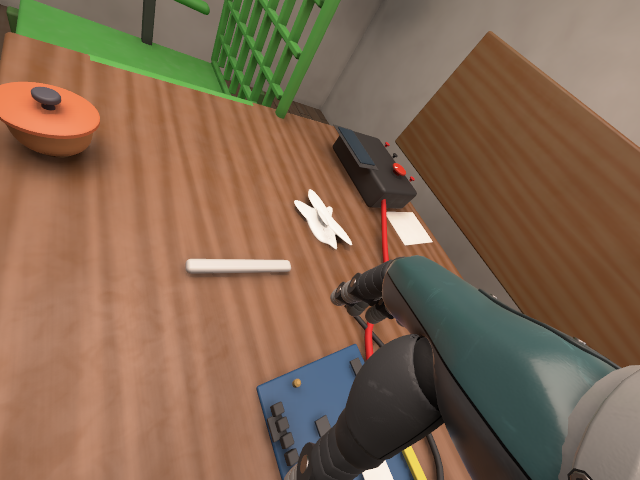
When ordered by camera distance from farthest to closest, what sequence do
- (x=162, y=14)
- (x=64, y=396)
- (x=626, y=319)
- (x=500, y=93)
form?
(x=162, y=14) > (x=500, y=93) > (x=626, y=319) > (x=64, y=396)

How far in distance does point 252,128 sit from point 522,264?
107.8 cm

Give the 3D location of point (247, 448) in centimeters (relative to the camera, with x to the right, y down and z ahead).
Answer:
(-9.8, 28.1, 36.1)

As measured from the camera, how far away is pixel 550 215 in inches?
36.96

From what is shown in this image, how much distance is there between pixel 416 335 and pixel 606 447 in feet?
0.18

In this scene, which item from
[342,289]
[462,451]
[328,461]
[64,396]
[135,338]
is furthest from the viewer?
[135,338]

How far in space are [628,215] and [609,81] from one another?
106.1cm

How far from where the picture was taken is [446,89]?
1.19m

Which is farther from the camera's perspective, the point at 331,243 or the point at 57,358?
the point at 331,243

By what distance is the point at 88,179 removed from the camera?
46.0 centimetres

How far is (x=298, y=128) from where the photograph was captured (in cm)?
95.4

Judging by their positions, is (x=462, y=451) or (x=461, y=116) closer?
(x=462, y=451)

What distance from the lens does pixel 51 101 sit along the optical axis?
1.295ft

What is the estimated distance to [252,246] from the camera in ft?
1.82

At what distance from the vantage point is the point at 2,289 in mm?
327

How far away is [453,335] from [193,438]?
39.6cm

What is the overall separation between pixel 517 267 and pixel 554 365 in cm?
119.2

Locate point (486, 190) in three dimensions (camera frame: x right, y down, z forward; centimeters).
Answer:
(67.8, -20.2, 108.9)

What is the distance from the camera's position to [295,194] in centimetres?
72.9

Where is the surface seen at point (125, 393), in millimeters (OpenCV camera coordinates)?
(-240, 190, 330)

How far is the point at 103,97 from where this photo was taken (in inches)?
22.82

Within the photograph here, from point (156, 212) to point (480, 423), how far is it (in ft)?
1.81

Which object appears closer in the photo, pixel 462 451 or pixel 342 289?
pixel 462 451
